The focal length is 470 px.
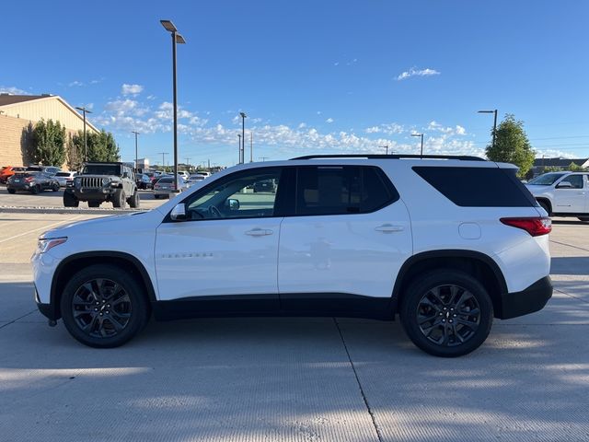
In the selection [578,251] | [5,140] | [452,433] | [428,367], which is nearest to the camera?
[452,433]

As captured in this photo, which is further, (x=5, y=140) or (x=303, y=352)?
(x=5, y=140)

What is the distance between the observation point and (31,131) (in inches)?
2179

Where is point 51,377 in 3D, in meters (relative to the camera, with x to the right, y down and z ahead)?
(-2.02, 1.30, 3.87)

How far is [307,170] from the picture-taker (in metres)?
4.46

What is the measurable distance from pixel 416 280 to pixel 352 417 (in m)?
1.55

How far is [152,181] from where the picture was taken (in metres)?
46.8

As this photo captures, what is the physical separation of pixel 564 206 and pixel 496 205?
47.2 ft

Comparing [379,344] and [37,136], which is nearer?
[379,344]

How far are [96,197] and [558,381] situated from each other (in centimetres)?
1730

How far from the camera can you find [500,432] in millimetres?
3066

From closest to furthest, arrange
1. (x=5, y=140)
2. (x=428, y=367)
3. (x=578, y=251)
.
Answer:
(x=428, y=367) < (x=578, y=251) < (x=5, y=140)

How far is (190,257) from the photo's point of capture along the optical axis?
427 cm

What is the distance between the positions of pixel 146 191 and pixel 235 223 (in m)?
39.0

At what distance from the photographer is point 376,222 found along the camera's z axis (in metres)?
4.26

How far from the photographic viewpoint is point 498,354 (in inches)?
175

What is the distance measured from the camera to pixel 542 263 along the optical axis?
4305 millimetres

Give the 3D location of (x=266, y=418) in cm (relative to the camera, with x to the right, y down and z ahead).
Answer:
(-19, 137, 323)

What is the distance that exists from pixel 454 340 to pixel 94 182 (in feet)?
54.2

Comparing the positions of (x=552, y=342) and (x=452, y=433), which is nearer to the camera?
(x=452, y=433)

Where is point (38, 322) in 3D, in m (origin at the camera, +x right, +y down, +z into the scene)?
(-2.90, 1.15, 5.27)

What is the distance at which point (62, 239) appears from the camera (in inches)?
170

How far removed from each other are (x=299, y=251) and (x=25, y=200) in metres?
25.6
